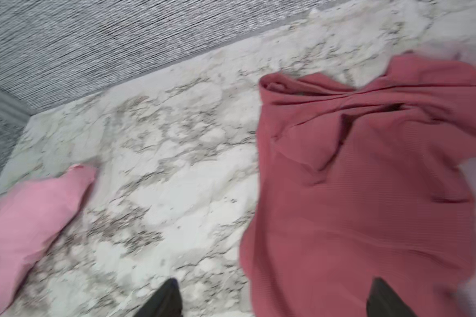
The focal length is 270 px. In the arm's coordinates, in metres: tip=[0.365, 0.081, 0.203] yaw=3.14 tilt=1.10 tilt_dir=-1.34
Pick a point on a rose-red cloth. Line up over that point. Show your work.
Rose-red cloth: pixel (365, 210)
Where the gripper would land: (354, 314)
Offset right in the picture ≈ 0.026 m
Offset up in the picture ≈ 0.058 m
Picture right, in the arm's axes = (cos(yaw), sin(yaw)) = (cos(3.14), sin(3.14)) = (-1.000, 0.002)
Picture up, in the arm's axes = (-sin(yaw), cos(yaw)) = (-0.002, -1.000)
Move = offset right · picture right + offset up · picture up = 0.026 · (-1.000, 0.002) + 0.058 · (-0.002, -1.000) = (-0.026, -0.058) m
New position = tip + move = (0.365, 0.081) + (-0.026, -0.058) = (0.339, 0.023) m
Length of the move = √((-0.026)² + (-0.058)²) = 0.064 m
Lined up before the move (within 0.02 m)? 0.064 ≥ 0.02, so no
